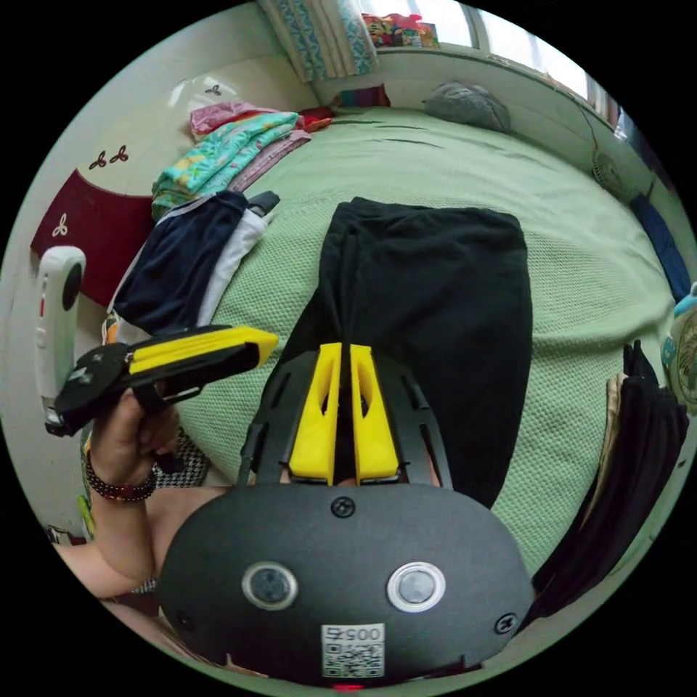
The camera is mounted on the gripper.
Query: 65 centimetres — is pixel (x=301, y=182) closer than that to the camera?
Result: Yes.
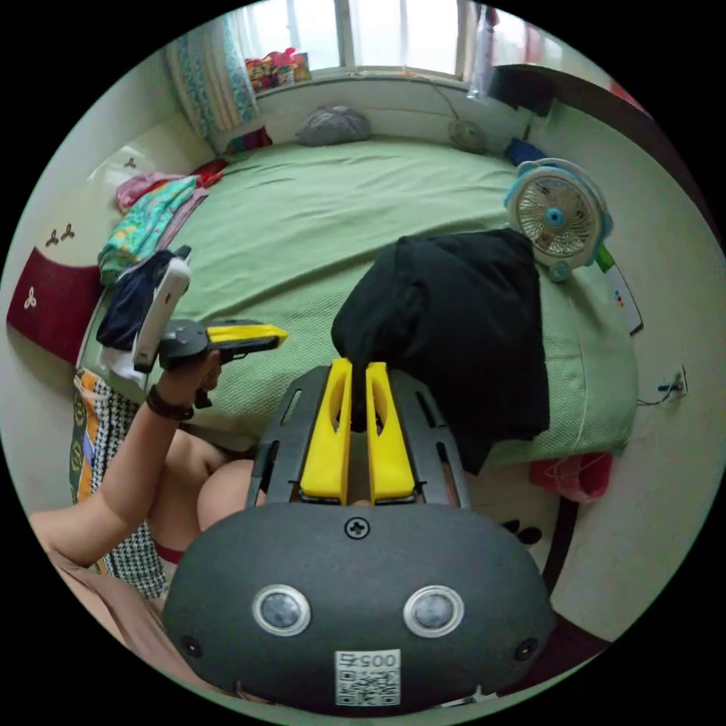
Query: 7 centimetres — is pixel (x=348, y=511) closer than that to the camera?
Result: Yes.
